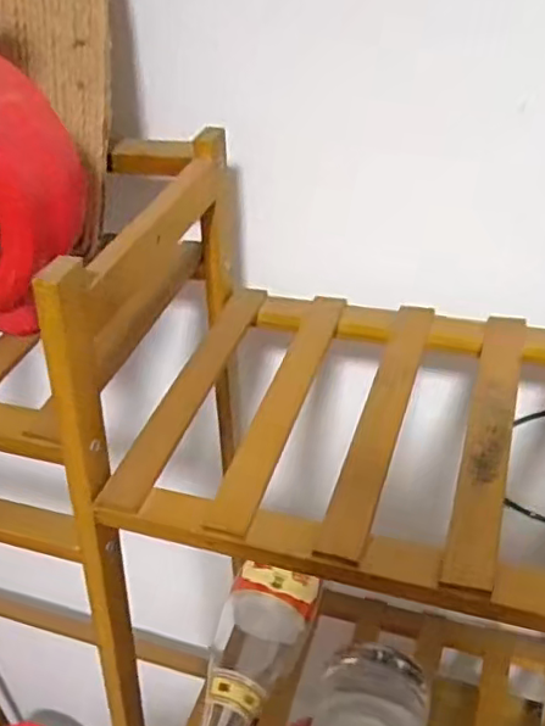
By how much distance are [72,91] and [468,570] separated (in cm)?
33.3

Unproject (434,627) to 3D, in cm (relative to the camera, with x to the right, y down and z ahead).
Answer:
(13.8, 22.6, 58.6)

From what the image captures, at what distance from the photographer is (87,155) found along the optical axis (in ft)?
1.38

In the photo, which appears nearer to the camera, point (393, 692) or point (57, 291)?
point (57, 291)

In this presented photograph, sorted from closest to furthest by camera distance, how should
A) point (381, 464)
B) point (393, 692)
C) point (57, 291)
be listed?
point (57, 291), point (381, 464), point (393, 692)

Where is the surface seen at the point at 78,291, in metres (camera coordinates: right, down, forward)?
(-0.080, -0.028, 0.295)

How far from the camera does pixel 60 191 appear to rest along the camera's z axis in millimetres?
352

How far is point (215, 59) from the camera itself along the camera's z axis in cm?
49.3

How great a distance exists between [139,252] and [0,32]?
0.18 m

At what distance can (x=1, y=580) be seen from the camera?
1033mm

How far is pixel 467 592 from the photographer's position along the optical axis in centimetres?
28.4

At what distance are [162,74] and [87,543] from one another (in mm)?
305

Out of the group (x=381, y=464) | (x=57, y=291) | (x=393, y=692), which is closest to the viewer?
(x=57, y=291)

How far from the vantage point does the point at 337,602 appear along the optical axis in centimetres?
60.9

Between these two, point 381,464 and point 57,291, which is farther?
point 381,464

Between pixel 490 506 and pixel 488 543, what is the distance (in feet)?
0.07

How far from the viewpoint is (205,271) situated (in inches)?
18.08

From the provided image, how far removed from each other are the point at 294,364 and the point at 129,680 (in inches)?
8.48

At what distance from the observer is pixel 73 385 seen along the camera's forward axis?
0.30 m

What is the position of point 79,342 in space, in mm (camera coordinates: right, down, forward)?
(-83, -8, 302)

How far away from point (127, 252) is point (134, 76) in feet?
0.61

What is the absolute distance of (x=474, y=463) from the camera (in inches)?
13.46
